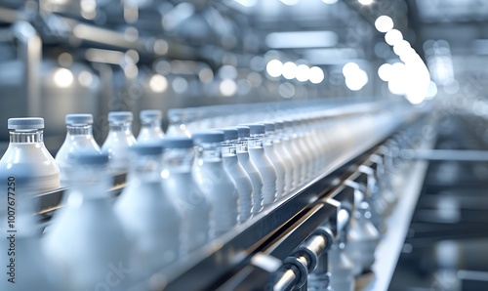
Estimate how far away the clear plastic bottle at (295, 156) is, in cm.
127.5
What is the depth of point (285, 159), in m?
1.186
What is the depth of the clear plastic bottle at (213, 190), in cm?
80.4
